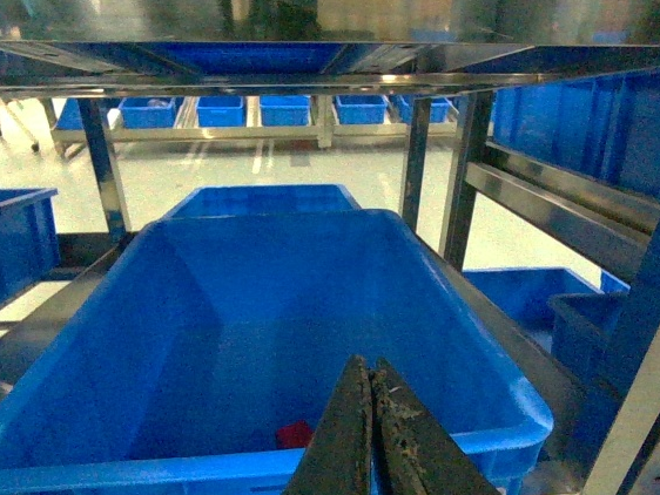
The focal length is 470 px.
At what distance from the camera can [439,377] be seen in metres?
0.416

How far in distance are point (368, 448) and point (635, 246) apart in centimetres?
58.7

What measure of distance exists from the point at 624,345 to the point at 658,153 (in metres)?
0.330

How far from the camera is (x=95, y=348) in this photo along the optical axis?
1.255 ft

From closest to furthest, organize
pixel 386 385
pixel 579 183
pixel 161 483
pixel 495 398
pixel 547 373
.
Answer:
pixel 386 385
pixel 161 483
pixel 495 398
pixel 547 373
pixel 579 183

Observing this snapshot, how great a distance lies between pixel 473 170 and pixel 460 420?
73.5cm

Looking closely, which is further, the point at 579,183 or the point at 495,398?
the point at 579,183

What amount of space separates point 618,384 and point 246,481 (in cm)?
30.2

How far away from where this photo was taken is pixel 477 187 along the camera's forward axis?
3.258ft

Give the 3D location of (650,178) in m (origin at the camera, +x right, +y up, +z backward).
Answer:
(0.393, 0.084, -0.588)

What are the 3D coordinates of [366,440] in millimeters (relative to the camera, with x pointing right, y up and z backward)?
(6, -30, -73)

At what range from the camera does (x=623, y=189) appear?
0.622 metres

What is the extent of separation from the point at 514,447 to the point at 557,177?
621mm

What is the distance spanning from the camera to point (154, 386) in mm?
539

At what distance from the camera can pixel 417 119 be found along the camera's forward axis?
1030mm

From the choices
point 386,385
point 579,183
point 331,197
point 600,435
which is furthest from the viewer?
point 331,197

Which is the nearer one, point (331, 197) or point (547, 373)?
point (547, 373)

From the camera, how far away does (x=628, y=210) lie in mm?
594

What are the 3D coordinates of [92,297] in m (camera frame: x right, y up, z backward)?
(-0.211, -0.045, -0.414)

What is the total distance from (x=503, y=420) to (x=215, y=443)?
30.6cm

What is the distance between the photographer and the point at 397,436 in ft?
0.253

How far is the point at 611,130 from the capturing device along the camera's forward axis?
0.644 metres

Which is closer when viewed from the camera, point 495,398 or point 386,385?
point 386,385
